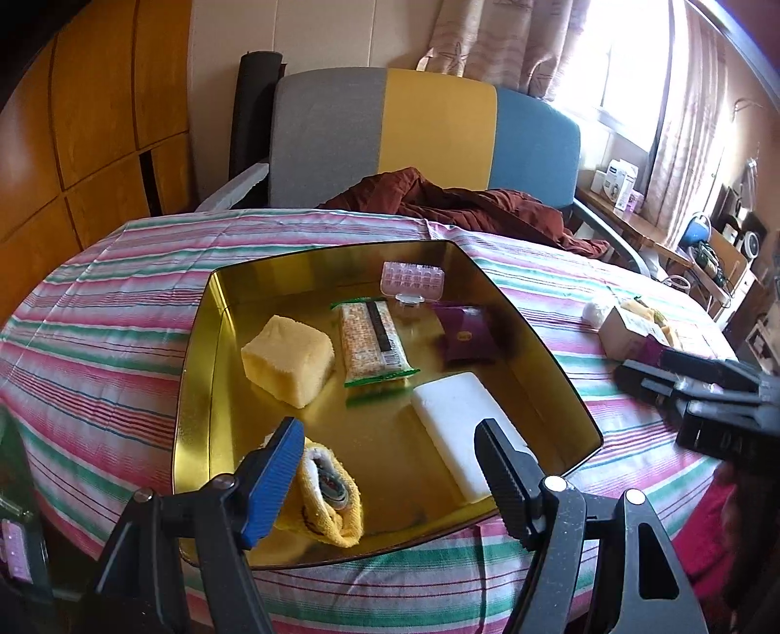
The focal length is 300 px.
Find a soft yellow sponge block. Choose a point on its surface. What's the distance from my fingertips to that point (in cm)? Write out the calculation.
Where the fingertips would meet: at (387, 419), depth: about 13.1 cm
Soft yellow sponge block: at (291, 357), depth: about 21.6 cm
Forward = object depth - fingertip depth = 21.6 - 13.1 = 8.5 cm
Right of the fingertips: about -7.2 cm
Down from the fingertips: about -2.3 cm
Distance = sqrt(forward^2 + right^2 + down^2) = sqrt(8.5^2 + (-7.2)^2 + (-2.3)^2) = 11.4 cm
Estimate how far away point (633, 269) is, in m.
0.645
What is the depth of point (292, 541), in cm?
15.5
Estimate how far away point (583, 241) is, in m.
0.616
